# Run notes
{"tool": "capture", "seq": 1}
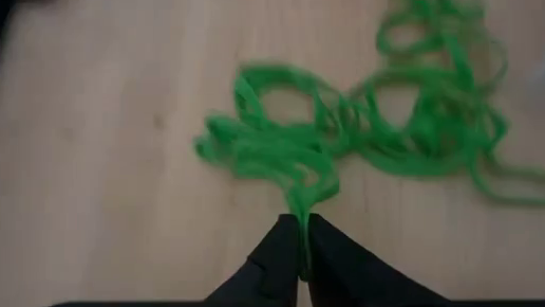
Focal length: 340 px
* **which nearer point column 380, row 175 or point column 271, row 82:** Point column 380, row 175
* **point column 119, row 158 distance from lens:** 0.21 m
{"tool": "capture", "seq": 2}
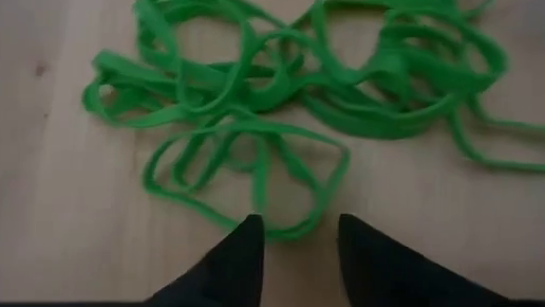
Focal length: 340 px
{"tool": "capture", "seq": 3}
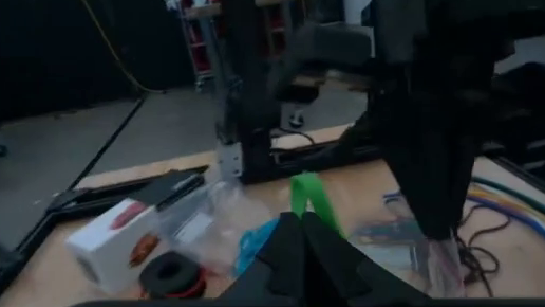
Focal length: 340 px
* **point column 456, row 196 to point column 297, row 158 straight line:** 0.43 m
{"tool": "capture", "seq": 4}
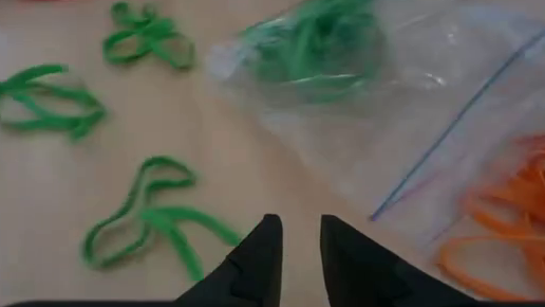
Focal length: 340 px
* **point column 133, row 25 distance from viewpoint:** 0.25 m
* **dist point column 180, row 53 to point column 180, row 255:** 0.14 m
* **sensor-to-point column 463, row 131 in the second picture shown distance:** 0.11 m
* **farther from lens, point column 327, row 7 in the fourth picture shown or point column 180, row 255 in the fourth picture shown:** Point column 327, row 7 in the fourth picture shown
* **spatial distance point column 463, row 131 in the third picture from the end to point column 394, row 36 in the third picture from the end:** 0.04 m
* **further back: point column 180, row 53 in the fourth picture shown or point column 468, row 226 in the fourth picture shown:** Point column 180, row 53 in the fourth picture shown
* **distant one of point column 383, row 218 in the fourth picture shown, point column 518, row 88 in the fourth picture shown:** Point column 518, row 88 in the fourth picture shown
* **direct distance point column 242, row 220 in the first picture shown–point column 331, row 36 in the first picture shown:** 0.11 m
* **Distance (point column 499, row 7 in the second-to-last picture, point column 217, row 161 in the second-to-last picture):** 0.52 m
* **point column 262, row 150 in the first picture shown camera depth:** 0.18 m
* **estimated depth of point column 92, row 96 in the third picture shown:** 4.10 m
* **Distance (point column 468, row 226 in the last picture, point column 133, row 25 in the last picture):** 0.24 m
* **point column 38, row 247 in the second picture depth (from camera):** 0.13 m
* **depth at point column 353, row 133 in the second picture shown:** 0.12 m
